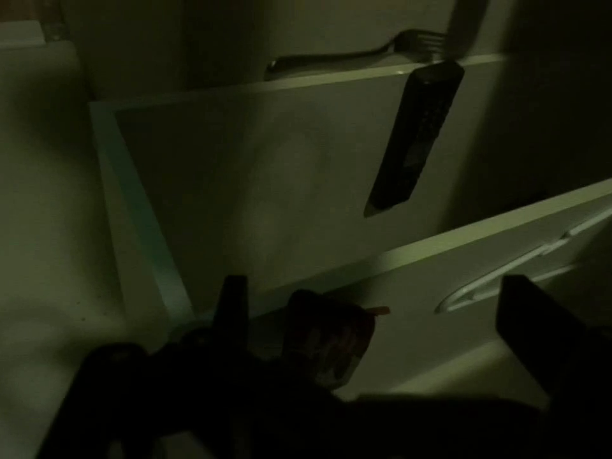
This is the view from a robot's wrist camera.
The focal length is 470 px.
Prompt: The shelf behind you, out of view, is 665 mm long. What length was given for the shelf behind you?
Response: 665 mm

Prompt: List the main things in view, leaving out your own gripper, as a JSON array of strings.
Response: ["fork", "remote control", "open drawer", "drawer handle", "dark reddish package"]

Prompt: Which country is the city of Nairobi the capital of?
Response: Nairobi is the capital of Kenya.

Prompt: does the pale panel at <271, 191> sit further than 30cm away from the lens
Yes or no?
Response: Yes.

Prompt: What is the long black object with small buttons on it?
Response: It is a remote control.

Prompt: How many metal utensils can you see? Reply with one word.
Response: One

